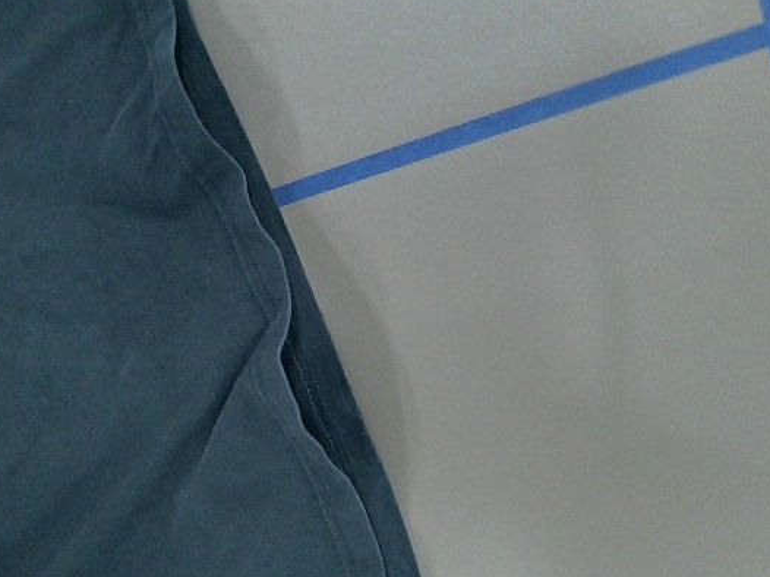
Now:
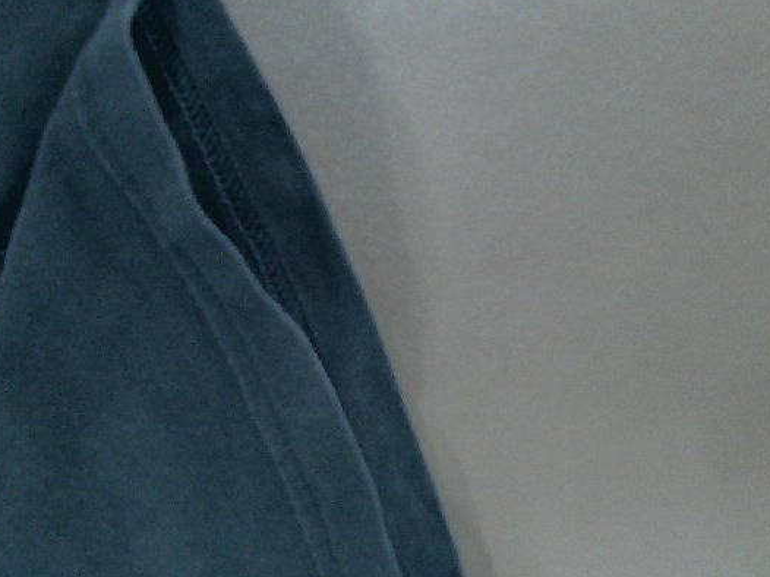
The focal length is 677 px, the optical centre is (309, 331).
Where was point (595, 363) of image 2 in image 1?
[486, 505]
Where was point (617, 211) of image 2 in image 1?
[497, 435]
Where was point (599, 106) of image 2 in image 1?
[489, 386]
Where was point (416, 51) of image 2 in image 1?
[405, 353]
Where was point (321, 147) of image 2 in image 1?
[359, 391]
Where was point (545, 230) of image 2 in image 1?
[463, 440]
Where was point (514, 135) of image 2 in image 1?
[449, 395]
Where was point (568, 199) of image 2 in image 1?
[474, 427]
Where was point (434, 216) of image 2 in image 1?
[411, 428]
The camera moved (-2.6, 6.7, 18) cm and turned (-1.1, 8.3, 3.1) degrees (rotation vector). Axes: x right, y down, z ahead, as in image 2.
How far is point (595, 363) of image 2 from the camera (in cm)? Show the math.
In image 1: (486, 505)
Lens distortion: small
Corrected for the turn = (486, 505) rotated by (1.1, -8.3, -3.1) degrees = (392, 480)
Parallax in x = 392 − 595 = -203 px
Pixels from centre = 392 − 309 = 83 px
Depth = (focal length × move right − pixels from centre × move ahead) / parallax = (677 × (-2.6) − 83 × 18) / (-203) = (-1760.2 − 1494) / (-203) = -3254.2 / (-203) = 16.0 cm
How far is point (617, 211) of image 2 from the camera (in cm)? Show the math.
In image 1: (497, 435)
Lens distortion: small
Corrected for the turn = (497, 435) rotated by (1.1, -8.3, -3.1) degrees = (399, 411)
Parallax in x = 399 − 617 = -218 px
Pixels from centre = 399 − 309 = 90 px
Depth = (focal length × move right − pixels from centre × move ahead) / parallax = (677 × (-2.6) − 90 × 18) / (-218) = (-1760.2 − 1620) / (-218) = -3380.2 / (-218) = 15.5 cm
